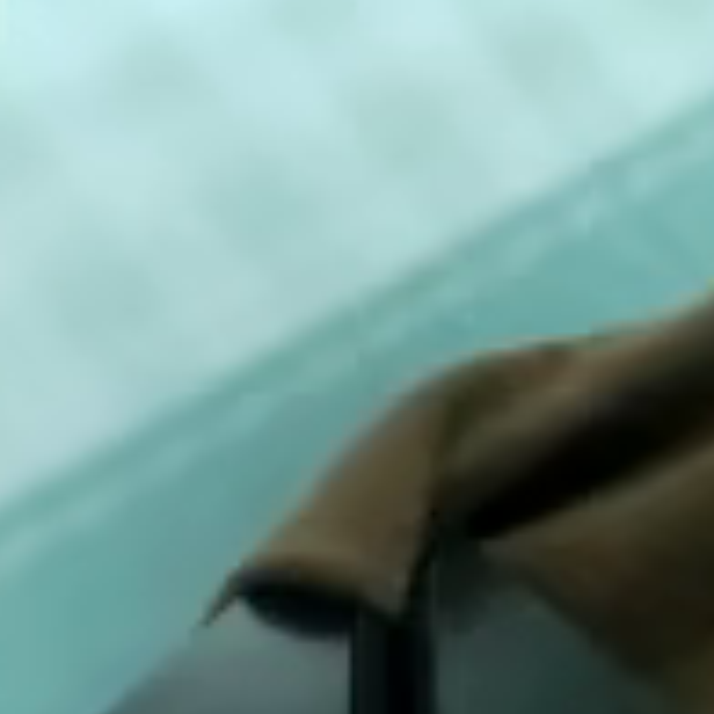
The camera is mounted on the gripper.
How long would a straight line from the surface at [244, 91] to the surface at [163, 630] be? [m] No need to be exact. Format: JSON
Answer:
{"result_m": 0.23}
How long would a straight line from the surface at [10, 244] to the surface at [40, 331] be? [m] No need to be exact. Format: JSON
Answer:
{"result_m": 0.04}
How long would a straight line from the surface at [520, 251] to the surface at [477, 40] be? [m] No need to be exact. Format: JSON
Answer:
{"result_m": 0.10}
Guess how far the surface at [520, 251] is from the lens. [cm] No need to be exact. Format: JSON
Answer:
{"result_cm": 71}
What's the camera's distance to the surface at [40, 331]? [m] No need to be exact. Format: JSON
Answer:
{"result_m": 0.66}
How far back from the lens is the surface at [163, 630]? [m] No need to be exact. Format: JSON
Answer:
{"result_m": 0.63}
